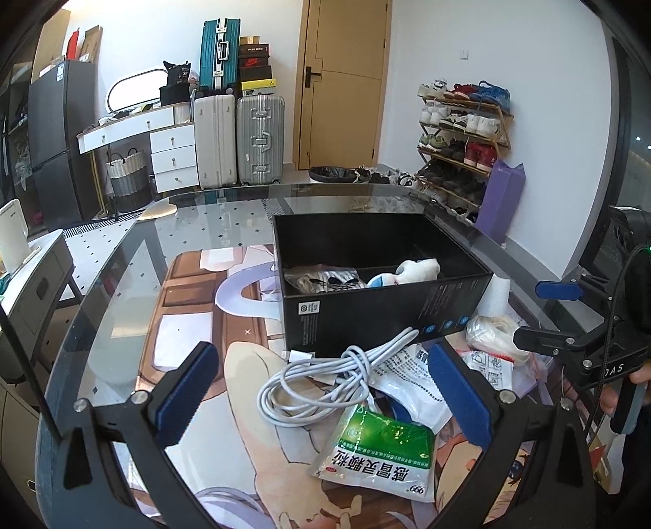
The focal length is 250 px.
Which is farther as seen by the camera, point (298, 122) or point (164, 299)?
point (298, 122)

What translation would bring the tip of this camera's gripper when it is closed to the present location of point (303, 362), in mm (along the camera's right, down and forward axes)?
(-14, 27, 30)

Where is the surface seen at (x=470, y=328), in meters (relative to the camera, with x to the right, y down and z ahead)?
(0.142, 0.056, 0.209)

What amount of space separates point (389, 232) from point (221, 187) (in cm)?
177.6

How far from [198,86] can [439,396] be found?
2.024 meters

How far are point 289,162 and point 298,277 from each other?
2291 millimetres

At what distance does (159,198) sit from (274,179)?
956 millimetres

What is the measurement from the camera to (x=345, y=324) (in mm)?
168

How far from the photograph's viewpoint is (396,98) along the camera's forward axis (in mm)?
1992

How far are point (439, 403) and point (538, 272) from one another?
5.047ft

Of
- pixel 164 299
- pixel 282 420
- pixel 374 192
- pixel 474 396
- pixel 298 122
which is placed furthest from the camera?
pixel 298 122

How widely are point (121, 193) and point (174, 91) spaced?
2.816 feet

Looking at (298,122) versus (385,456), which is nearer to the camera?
(385,456)

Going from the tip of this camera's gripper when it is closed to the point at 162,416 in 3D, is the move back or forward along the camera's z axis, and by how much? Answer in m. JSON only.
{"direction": "back", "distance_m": 0.077}

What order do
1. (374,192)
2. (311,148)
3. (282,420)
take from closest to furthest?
1. (282,420)
2. (374,192)
3. (311,148)

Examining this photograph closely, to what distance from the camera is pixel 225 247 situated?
32.9 cm

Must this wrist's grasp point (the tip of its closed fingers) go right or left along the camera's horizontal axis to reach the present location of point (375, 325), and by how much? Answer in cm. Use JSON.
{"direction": "right", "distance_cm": 3.8}

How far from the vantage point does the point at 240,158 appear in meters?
1.644

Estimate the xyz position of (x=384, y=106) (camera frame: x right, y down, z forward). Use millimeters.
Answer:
(642, -1743, 2194)

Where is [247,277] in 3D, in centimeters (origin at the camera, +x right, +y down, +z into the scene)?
(-8.6, 0.8, 27.1)

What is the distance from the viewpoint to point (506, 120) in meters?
1.027

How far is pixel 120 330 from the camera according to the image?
7.32 inches

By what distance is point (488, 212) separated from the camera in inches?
48.20

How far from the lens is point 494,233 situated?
1.271 metres

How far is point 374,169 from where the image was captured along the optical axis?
2220 millimetres

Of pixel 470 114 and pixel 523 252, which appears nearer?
pixel 470 114

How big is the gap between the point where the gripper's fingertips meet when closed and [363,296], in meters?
0.039
